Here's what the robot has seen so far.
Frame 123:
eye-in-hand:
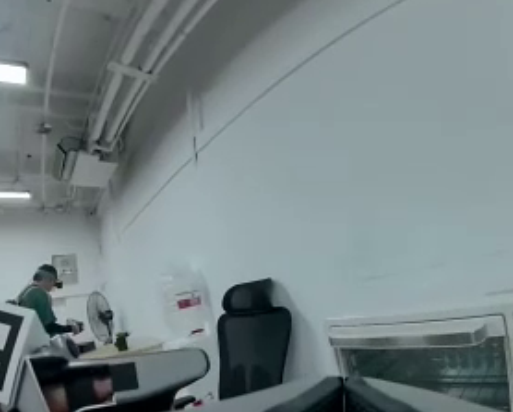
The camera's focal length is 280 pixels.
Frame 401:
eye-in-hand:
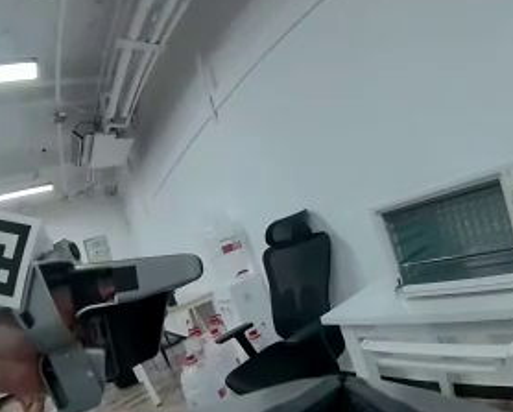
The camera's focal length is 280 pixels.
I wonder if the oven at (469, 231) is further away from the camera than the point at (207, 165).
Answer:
No.
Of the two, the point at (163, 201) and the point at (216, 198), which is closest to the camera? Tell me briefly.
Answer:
The point at (216, 198) is nearer the lens.
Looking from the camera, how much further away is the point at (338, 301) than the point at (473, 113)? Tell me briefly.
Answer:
Something like 2.2 feet.
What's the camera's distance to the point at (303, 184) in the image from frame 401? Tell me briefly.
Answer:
5.2 feet.
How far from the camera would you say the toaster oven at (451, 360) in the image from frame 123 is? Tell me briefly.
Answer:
Its depth is about 1.6 feet.
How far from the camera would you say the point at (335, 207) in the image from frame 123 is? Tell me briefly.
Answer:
I'd say 3.7 feet.
